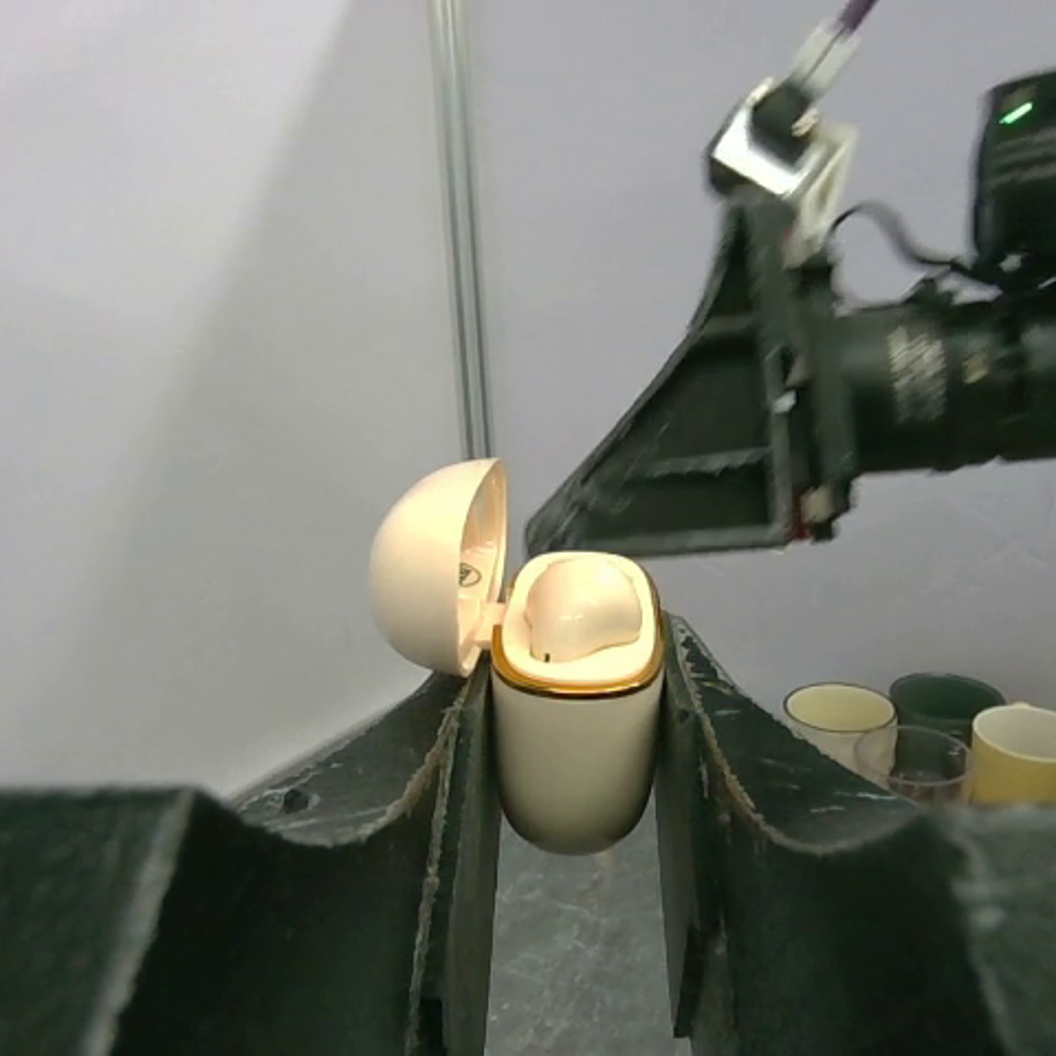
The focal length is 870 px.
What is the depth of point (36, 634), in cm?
64.7
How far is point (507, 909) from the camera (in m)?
0.611
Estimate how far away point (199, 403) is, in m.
0.739
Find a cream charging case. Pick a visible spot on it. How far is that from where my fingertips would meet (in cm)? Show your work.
Where the fingertips would meet: at (584, 639), depth ≈ 14.9 cm
Cream charging case: at (577, 716), depth ≈ 10.2 cm
Ahead = object depth - fingertip depth = 10.2 - 14.9 = -4.7 cm
Right of the fingertips ≈ 0.0 cm
Down from the fingertips ≈ 0.3 cm
Straight-line distance = √(ahead² + right² + down²) = √((-4.7)² + 0.0² + 0.3²) = 4.7 cm
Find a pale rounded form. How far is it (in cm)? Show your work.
Position in the image: (584, 610)
Edge pixels: (526, 622), (636, 591)
Span in the image = √((636 - 526)² + (622 - 591)²) = 114 px
Real span ≈ 1.5 cm
Distance from the camera = focal length × real span / span in the image = 870 × 1.5 / 114 = 11.4 cm
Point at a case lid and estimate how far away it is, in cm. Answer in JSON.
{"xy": [441, 540], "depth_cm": 10.3}
